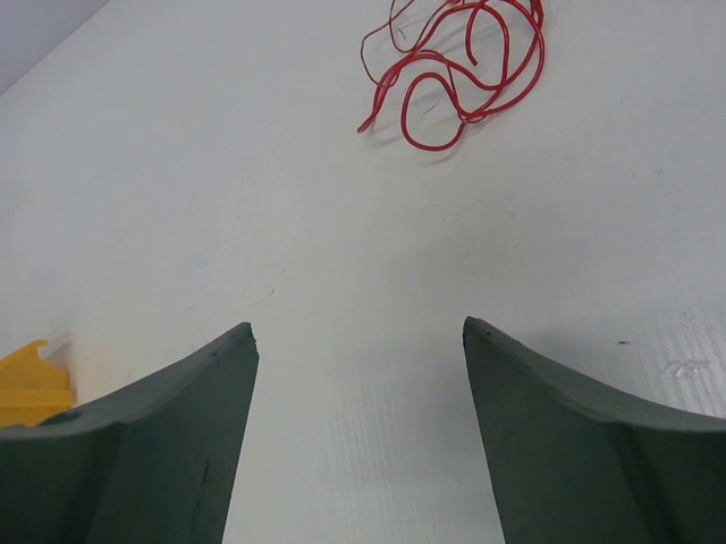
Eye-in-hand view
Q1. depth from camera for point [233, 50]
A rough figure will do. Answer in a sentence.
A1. It's roughly 40 cm from the lens.

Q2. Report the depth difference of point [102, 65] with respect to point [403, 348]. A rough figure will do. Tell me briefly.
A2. Around 26 cm deeper.

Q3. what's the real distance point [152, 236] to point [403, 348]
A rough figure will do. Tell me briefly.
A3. 27 cm

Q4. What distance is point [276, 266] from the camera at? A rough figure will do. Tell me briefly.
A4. 31 cm, roughly.

